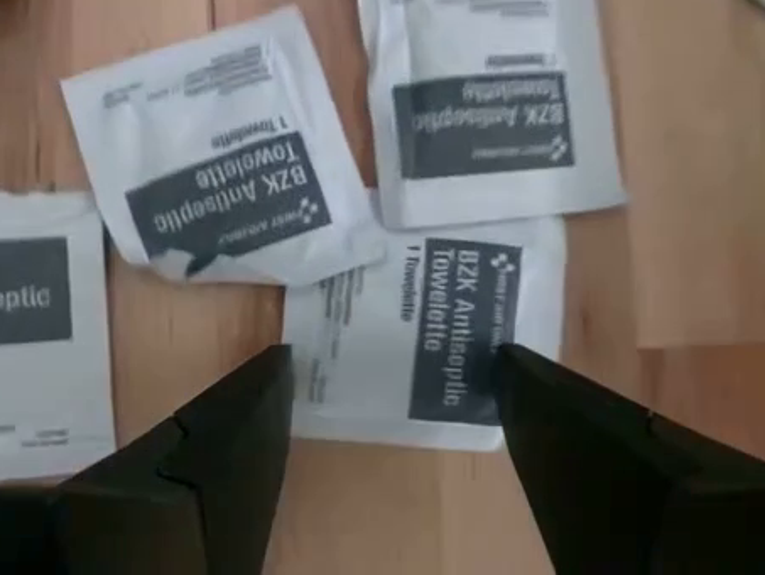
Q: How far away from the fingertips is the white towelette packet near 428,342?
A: ~8 millimeters
